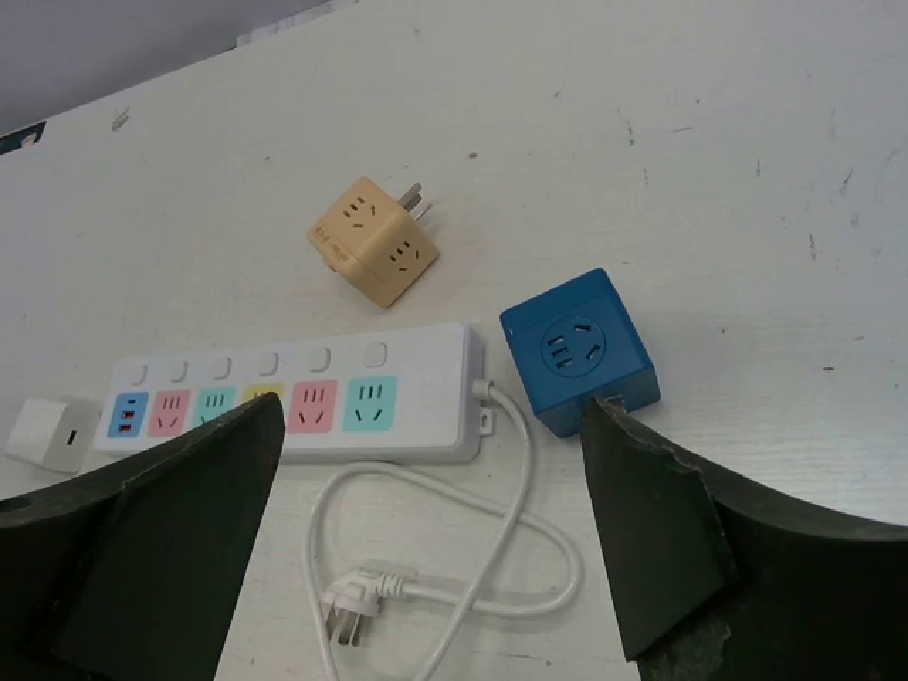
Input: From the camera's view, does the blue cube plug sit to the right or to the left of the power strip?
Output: right
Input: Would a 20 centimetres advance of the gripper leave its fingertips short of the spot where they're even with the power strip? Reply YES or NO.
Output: NO
